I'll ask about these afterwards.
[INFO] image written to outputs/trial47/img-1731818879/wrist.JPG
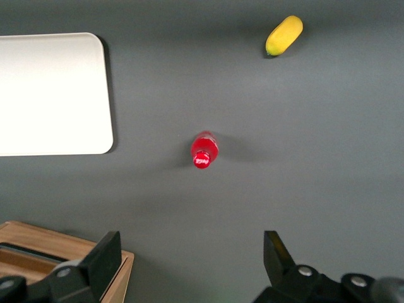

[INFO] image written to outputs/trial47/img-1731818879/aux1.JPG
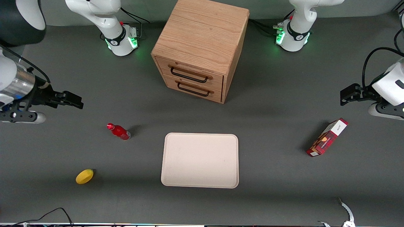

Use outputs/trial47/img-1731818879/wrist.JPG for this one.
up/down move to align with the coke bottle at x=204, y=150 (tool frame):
up 25 mm
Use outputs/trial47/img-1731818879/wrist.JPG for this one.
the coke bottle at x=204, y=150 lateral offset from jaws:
right 8 mm
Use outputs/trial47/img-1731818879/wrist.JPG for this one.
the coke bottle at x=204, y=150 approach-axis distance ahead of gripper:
250 mm
